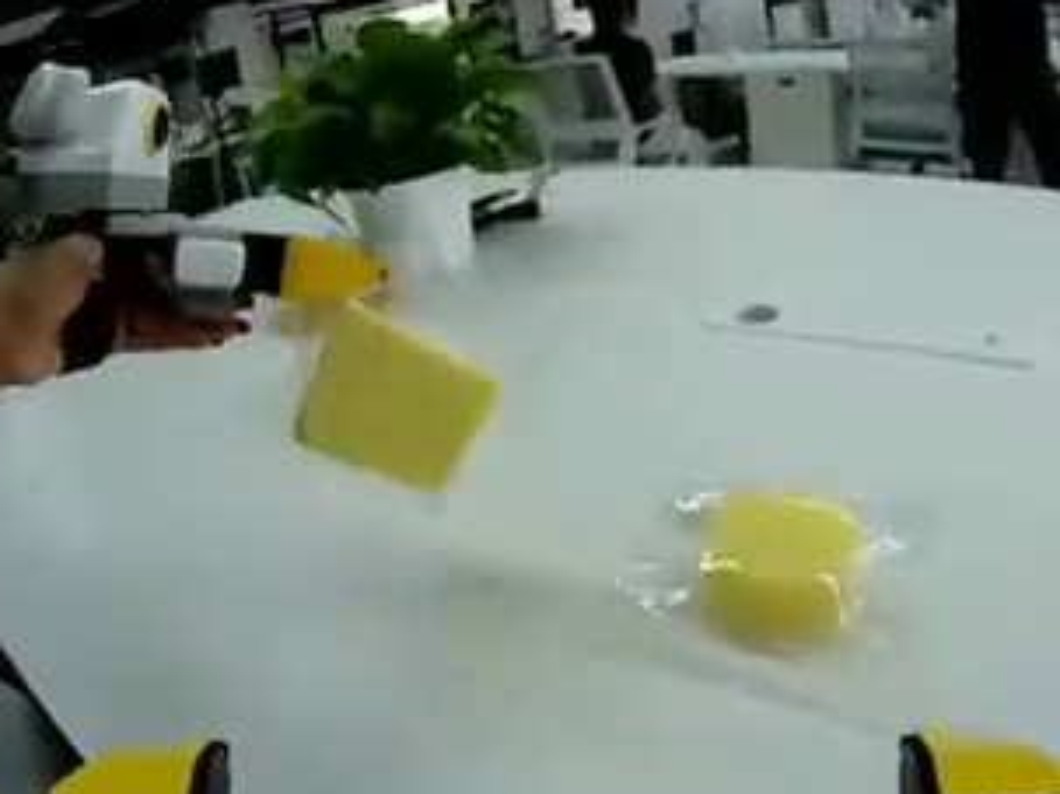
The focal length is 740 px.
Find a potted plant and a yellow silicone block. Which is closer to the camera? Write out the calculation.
Potted plant: pixel (393, 124), depth ≈ 73.3 cm
Yellow silicone block: pixel (400, 403), depth ≈ 34.4 cm
Comparison: 34.4 < 73.3
Answer: yellow silicone block
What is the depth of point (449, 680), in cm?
34.7
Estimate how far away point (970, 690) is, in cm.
28.1
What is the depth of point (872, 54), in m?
2.758
